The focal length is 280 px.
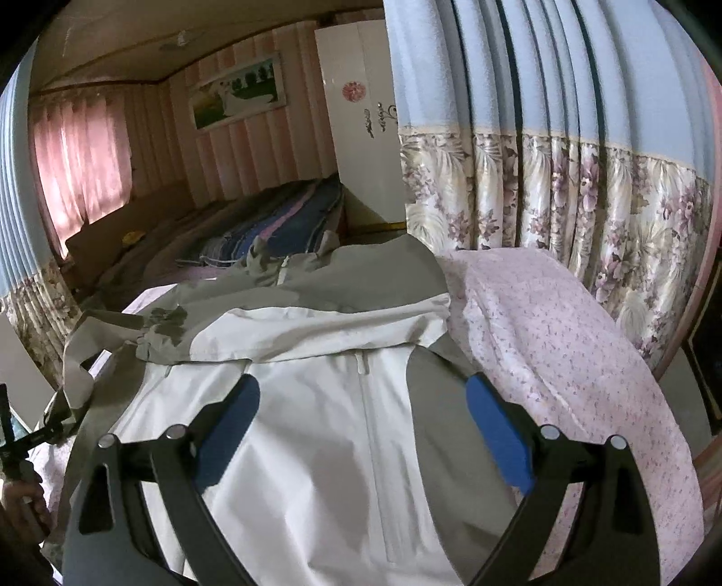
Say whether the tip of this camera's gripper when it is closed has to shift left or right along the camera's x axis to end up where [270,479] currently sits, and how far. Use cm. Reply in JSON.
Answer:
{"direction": "left", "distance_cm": 8.2}

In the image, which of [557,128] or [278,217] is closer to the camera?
[557,128]

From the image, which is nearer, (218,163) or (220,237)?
(220,237)

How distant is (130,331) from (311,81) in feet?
10.404

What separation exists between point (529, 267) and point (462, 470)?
14.80 inches

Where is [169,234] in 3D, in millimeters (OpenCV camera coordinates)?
(-1776, -577, 2085)

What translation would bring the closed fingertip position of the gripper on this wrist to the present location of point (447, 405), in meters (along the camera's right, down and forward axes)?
(0.075, 0.059, 0.093)

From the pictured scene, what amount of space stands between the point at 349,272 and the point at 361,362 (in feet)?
0.505

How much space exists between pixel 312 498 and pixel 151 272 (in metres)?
1.962

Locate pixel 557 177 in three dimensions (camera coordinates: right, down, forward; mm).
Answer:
(380, -230, 403)

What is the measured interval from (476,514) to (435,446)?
2.75 inches

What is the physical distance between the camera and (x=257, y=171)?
9.789ft

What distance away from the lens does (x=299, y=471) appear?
20.2 cm

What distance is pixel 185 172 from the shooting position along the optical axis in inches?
116.25

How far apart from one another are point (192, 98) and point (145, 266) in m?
2.518

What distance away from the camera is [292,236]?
1.375 m

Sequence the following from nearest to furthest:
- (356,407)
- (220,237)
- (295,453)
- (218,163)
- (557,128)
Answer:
(295,453) < (356,407) < (557,128) < (220,237) < (218,163)

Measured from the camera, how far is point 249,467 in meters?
0.209

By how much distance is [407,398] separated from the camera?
246 millimetres

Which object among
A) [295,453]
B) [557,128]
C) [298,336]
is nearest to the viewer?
[295,453]

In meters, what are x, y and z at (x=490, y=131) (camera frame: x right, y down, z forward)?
(0.223, -0.285, 0.381)

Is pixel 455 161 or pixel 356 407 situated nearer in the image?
pixel 356 407

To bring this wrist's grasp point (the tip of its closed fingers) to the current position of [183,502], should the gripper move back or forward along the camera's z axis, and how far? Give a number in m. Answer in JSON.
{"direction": "back", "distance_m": 0.088}

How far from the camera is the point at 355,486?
18.8 centimetres

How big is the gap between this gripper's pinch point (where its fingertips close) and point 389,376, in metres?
0.154

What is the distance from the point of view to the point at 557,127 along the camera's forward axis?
349mm

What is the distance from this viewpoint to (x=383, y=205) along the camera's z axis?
2.577m
